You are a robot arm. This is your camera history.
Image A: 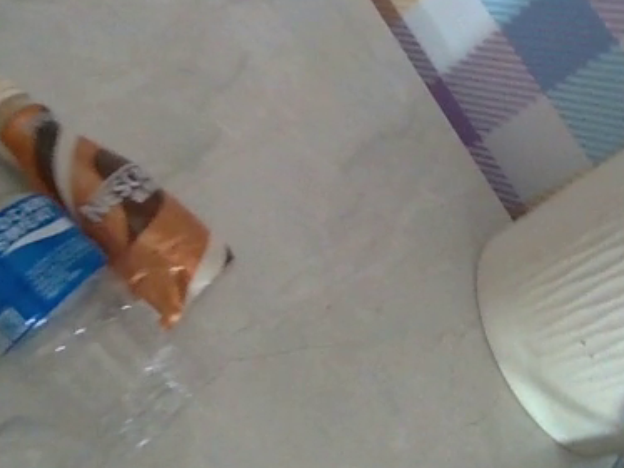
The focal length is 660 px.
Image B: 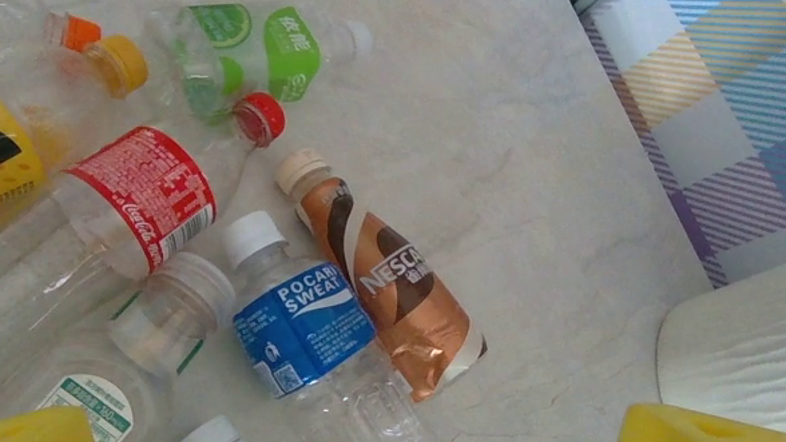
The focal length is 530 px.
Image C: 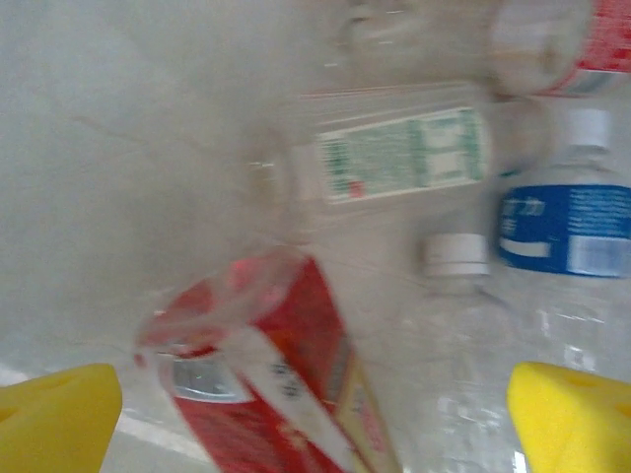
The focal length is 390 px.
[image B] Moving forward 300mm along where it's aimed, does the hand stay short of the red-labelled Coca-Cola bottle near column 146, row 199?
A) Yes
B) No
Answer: B)
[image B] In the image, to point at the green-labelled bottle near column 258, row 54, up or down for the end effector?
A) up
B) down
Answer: A)
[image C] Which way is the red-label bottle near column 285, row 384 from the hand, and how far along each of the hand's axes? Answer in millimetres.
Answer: 8mm to the left / 20mm down / 18mm forward
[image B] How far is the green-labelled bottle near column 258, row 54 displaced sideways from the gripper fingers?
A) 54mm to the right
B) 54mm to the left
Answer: B)
